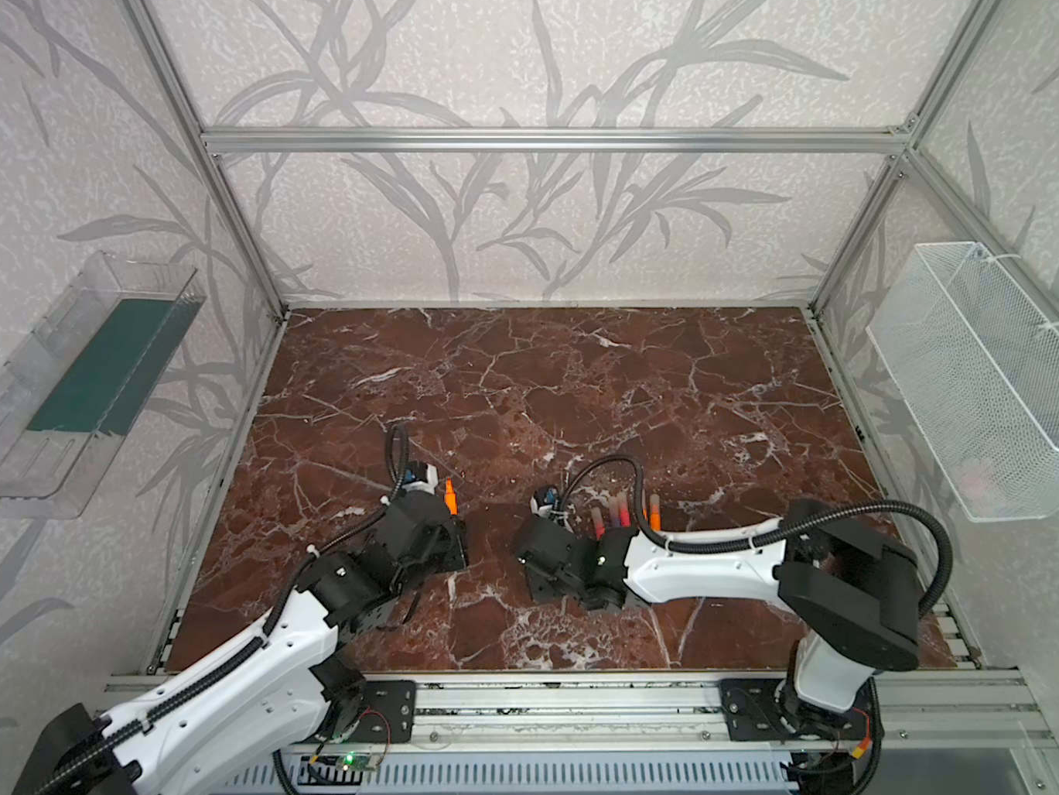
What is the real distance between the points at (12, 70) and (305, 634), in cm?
69.3
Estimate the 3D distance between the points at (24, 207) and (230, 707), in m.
0.592
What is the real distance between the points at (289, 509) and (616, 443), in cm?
56.7
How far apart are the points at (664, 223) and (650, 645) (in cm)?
75.2
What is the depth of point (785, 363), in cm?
114.9
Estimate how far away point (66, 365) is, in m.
0.707
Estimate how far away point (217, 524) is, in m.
0.933
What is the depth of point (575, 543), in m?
0.677
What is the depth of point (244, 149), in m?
0.979
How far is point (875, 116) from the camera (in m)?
0.958
